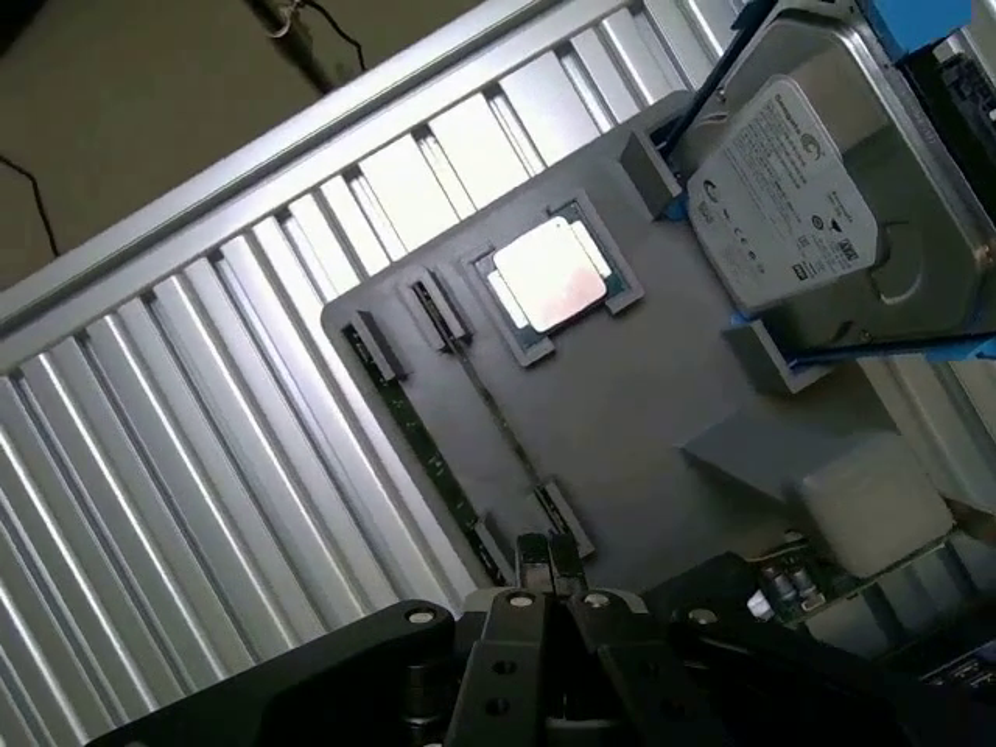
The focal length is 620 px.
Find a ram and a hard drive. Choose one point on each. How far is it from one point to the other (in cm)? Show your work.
Ram: pixel (427, 453), depth: about 27.4 cm
Hard drive: pixel (796, 203), depth: about 19.1 cm
Gap across the image: about 15.3 cm
Depth gap = 27.4 - 19.1 = 8.3 cm
Total distance = sqrt(gap across the image^2 + depth gap^2) = sqrt(15.3^2 + 8.3^2) = 17.4 cm
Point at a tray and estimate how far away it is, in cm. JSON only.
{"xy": [623, 420], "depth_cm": 28.5}
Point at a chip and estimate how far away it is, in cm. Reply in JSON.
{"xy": [551, 277], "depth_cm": 27.3}
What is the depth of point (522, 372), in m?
0.288
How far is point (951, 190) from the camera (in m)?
0.138
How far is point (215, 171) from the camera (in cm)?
30.1
